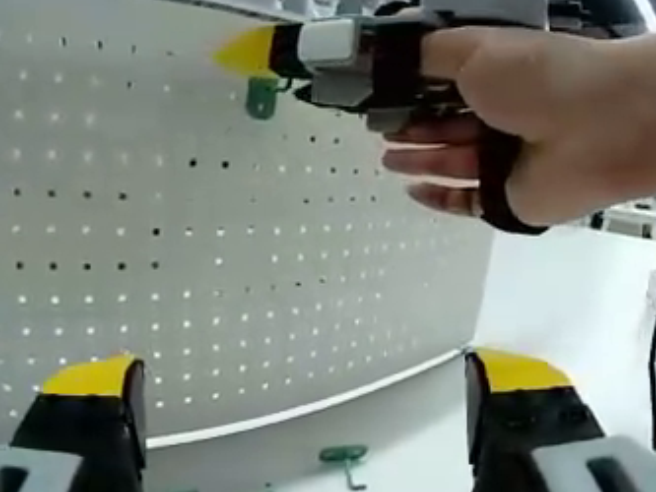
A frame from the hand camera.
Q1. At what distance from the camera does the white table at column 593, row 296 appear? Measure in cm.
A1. Approximately 82.7 cm.

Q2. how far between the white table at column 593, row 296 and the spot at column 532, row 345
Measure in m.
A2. Approximately 0.368 m.

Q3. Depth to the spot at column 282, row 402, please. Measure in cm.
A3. Approximately 40.4 cm.

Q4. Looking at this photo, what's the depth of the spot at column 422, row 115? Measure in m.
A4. Approximately 0.222 m.

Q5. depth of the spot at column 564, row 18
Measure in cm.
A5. Approximately 17.5 cm.

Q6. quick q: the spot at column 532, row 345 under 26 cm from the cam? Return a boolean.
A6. False

